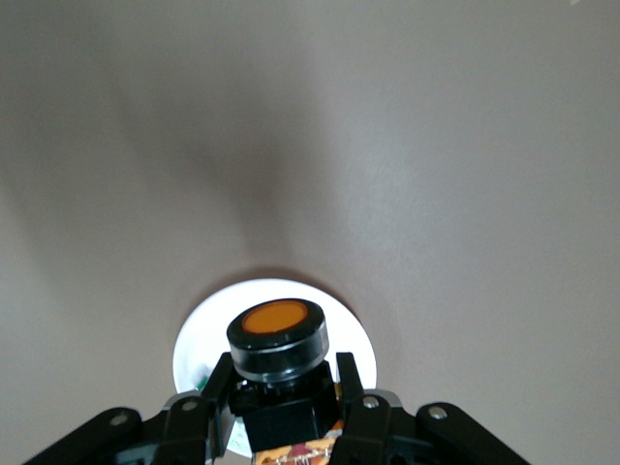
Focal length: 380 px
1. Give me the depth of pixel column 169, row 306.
Approximately 34.3 cm.
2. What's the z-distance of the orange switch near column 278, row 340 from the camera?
Approximately 11.9 cm.
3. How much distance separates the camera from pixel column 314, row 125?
Approximately 30.6 cm.
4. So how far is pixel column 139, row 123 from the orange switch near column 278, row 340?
Approximately 26.2 cm.
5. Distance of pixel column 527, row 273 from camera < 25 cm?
No.
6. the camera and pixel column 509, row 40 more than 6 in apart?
Yes.
